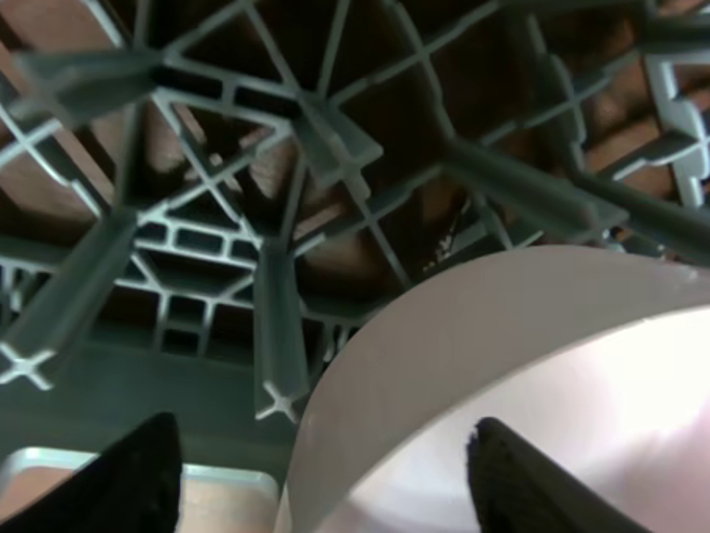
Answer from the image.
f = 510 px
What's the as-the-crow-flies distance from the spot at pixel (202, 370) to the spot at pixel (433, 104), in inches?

4.9

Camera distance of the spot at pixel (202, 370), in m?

0.186

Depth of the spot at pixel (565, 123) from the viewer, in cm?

17.4

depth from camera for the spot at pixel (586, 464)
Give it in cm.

14.2

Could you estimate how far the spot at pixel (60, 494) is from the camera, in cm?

6.2

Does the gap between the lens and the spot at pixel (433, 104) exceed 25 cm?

no

